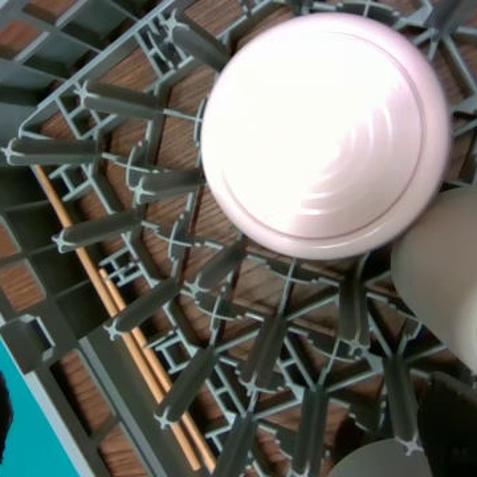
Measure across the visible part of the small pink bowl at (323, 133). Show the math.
Actual size: about 9.7 cm
Edge pixels: (202, 136), (451, 136)
Size in pixels = 451 - 202 = 249 px
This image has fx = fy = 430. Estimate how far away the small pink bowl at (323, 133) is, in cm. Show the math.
Depth = focal length * actual size / size in pixels = 430 * 9.7 / 249 = 16.8 cm
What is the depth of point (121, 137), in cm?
29.7
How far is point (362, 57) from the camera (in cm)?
16.0
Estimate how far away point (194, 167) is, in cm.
27.2
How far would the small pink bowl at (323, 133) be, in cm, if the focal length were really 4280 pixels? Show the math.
Depth = focal length * actual size / size in pixels = 4280 * 9.7 / 249 = 166.7 cm
